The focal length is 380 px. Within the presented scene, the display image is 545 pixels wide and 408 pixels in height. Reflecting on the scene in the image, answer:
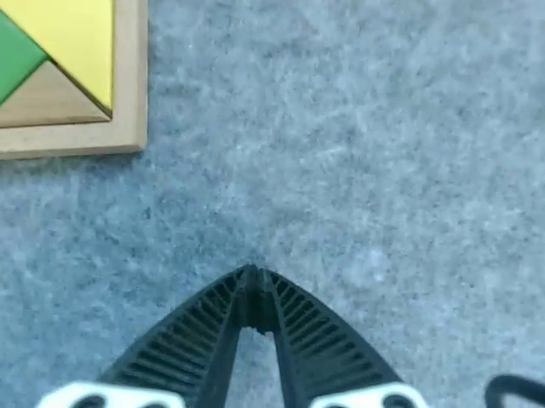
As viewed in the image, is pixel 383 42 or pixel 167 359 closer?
pixel 167 359

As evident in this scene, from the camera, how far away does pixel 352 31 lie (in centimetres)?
14.8

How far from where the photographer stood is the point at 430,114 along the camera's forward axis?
5.57 inches

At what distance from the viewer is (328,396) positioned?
7.7 centimetres

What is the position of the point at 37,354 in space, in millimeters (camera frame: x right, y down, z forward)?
(-86, 53, 136)

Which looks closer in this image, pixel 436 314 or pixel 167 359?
pixel 167 359

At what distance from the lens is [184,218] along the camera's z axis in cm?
14.0

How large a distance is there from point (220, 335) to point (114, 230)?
0.229 ft

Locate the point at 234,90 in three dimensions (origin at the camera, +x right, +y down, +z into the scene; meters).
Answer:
(-0.018, -0.044, 0.147)

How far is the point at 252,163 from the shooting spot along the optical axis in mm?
142

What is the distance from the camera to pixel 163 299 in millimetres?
136

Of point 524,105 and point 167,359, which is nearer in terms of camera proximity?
point 167,359

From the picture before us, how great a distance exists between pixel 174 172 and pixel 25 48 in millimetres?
72

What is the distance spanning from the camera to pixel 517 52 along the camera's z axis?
0.14 meters

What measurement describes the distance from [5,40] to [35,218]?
0.07 metres

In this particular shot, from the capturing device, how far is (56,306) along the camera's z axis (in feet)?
0.45

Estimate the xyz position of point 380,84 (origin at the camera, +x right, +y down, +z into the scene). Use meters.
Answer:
(0.037, -0.045, 0.144)

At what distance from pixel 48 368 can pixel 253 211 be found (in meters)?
0.09

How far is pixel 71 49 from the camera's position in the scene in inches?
5.61

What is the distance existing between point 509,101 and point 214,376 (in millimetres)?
136

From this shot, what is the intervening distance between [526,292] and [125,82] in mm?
159
